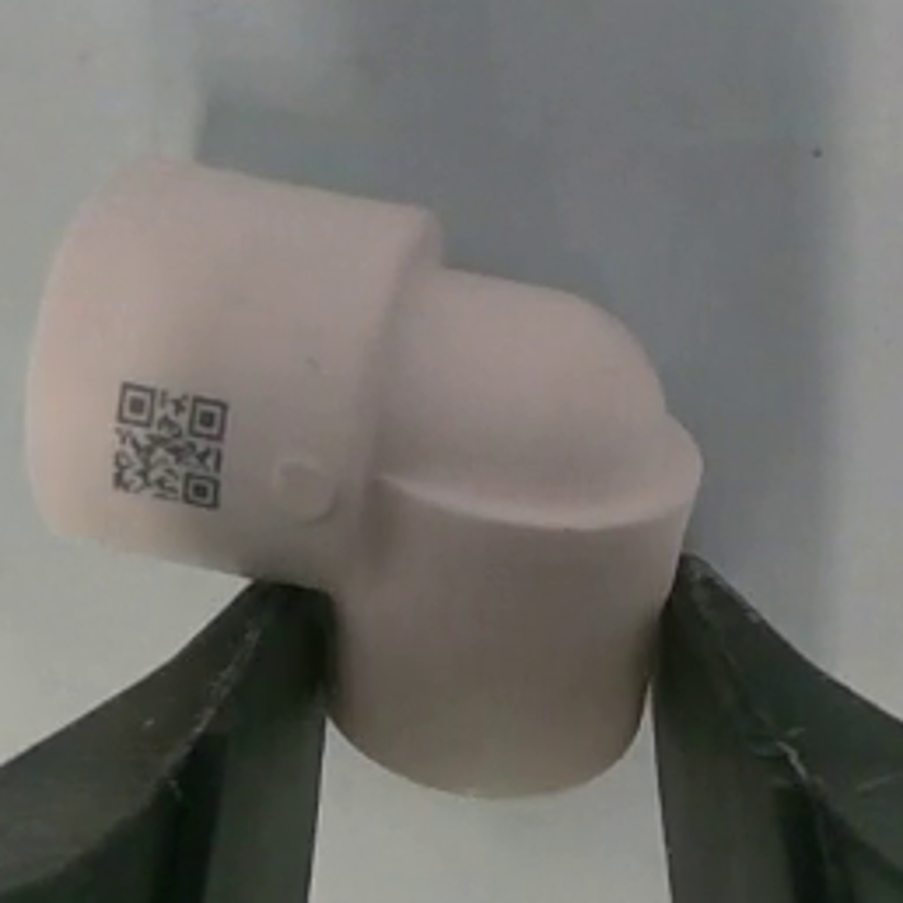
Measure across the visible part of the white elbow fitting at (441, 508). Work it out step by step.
Physical size ≈ 6.3 cm
Edges: (50, 287), (653, 629)
Apparent size = √((653 − 50)² + (629 − 287)²) = 693 px
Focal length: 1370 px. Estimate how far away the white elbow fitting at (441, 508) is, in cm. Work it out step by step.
Distance = focal length × physical size ÷ apparent size = 1370 × 6.3 ÷ 693 = 12.5 cm
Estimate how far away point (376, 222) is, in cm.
12.1
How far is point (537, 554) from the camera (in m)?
0.119
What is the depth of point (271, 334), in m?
0.115
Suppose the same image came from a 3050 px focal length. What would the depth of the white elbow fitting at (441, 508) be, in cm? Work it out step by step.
Distance = focal length × physical size ÷ apparent size = 3050 × 6.3 ÷ 693 = 27.7 cm
